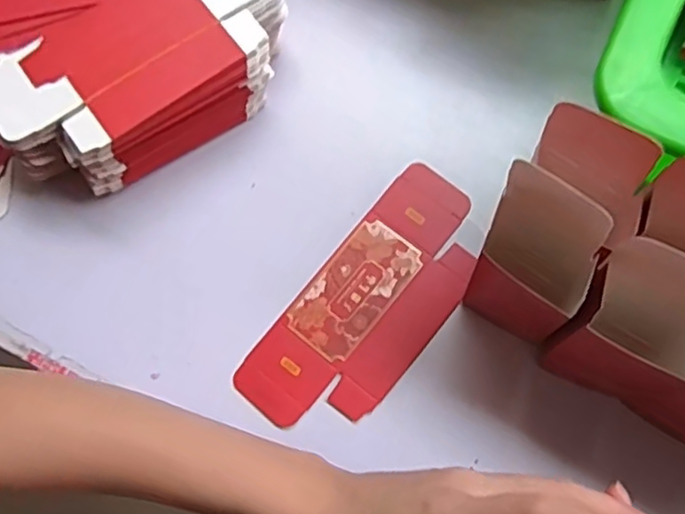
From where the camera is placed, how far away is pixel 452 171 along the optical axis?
399mm

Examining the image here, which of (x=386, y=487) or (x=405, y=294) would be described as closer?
(x=386, y=487)

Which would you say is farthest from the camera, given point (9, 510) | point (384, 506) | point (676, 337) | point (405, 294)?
point (9, 510)

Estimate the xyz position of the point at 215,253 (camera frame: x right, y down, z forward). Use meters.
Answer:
(-0.079, -0.001, 0.399)

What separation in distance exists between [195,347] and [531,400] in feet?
0.66

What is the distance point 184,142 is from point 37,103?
3.18 inches

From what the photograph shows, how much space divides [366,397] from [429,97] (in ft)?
0.66

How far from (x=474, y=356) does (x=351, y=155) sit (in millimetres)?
149

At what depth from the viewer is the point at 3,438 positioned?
29.1 centimetres

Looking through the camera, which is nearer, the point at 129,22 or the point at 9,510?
the point at 129,22

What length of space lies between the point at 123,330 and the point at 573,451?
27.8cm

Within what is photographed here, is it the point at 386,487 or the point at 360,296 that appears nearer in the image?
the point at 386,487

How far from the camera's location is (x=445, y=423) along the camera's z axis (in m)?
0.36

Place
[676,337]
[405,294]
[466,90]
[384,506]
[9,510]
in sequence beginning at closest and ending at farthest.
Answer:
1. [384,506]
2. [676,337]
3. [405,294]
4. [466,90]
5. [9,510]

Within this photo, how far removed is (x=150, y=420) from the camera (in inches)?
11.68

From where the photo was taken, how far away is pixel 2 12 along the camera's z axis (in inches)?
17.12

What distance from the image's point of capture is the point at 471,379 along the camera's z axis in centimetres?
36.3

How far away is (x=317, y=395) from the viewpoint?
1.196 feet

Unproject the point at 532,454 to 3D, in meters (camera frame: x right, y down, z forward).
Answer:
(0.110, 0.114, 0.352)

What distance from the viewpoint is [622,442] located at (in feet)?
1.15

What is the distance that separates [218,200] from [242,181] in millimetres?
19

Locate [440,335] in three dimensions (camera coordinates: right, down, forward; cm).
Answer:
(5.9, 4.7, 37.0)

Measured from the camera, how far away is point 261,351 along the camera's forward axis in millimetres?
377
